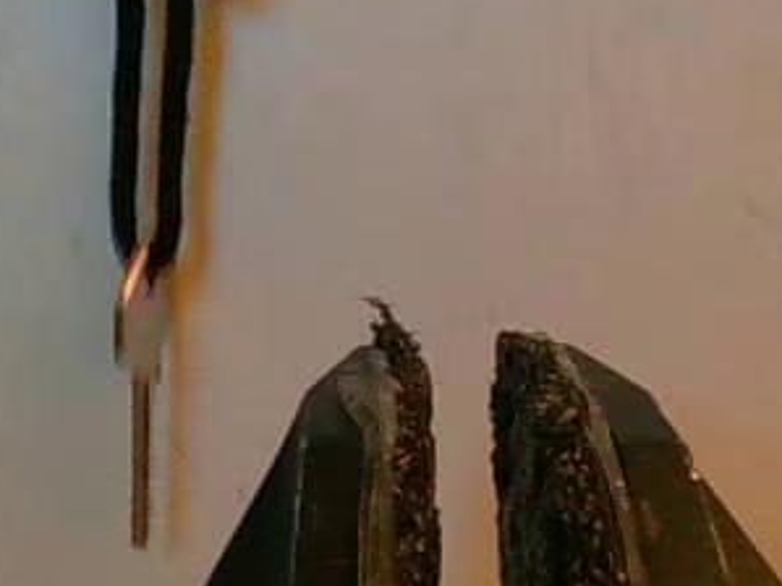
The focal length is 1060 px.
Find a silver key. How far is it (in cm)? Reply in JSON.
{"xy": [139, 312], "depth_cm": 15.4}
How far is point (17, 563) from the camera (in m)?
0.163
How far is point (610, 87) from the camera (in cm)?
13.9
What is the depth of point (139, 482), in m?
0.157
